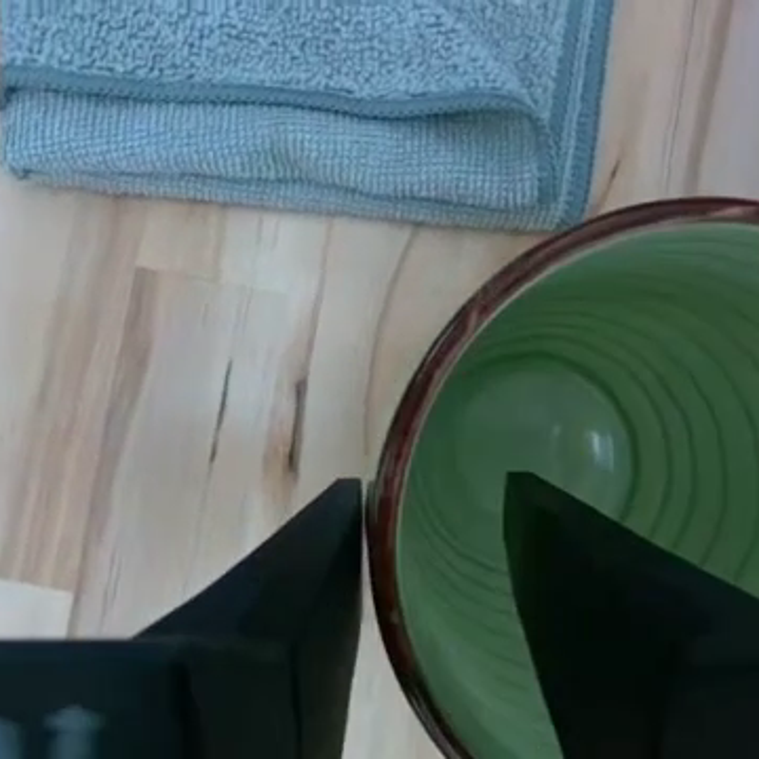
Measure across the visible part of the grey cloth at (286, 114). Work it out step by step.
True span ≈ 15.3 cm
Opposite edges: (1, 114), (595, 114)
Span in the image = 595 - 1 = 594 px
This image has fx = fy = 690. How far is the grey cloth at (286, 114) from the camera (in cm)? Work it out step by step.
Distance = focal length × true span / span in the image = 690 × 15.3 / 594 = 17.8 cm
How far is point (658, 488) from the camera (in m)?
0.157
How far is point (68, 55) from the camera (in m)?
0.166
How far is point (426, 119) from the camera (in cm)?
17.2
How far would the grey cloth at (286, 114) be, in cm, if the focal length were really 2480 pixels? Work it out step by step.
Distance = focal length × true span / span in the image = 2480 × 15.3 / 594 = 63.9 cm
